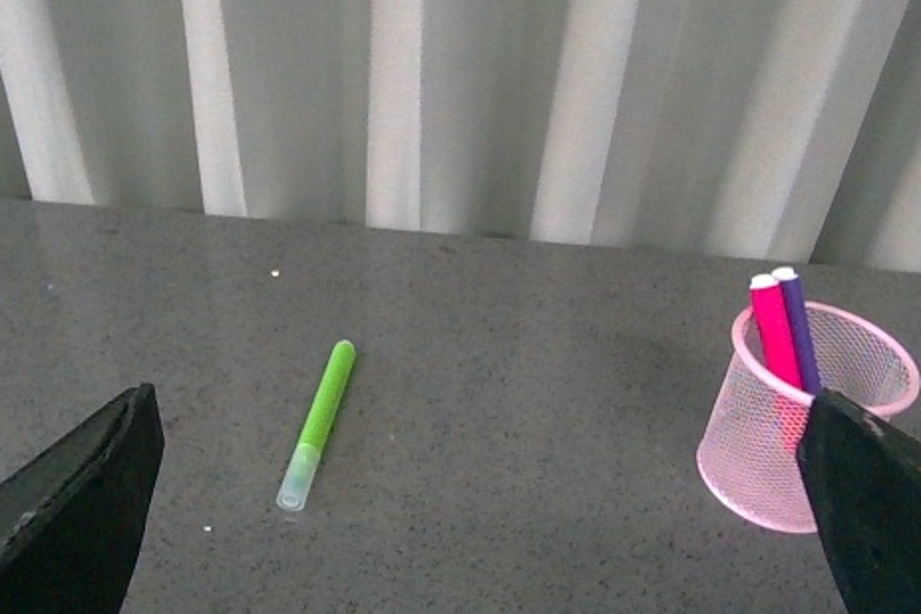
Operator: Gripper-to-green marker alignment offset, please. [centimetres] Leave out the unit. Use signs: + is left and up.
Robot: [6.6, -25.7]
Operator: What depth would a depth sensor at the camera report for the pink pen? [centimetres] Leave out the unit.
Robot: 41.8
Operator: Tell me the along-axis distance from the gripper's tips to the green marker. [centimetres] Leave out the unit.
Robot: 23.9
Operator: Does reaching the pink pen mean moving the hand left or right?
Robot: right
